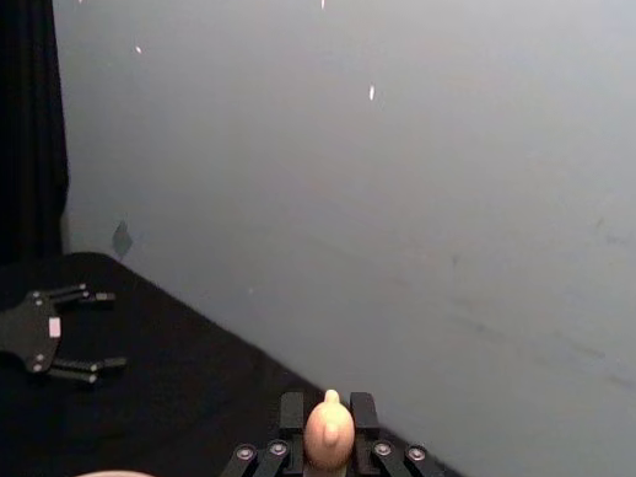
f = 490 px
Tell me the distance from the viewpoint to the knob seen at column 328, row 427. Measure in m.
About 0.14 m.
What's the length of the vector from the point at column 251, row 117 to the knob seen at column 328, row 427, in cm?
About 52 cm.
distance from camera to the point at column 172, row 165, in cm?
About 73 cm.
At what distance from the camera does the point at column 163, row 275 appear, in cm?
About 79 cm.
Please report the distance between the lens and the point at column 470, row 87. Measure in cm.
About 44 cm.
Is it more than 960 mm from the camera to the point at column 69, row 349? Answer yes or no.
No.
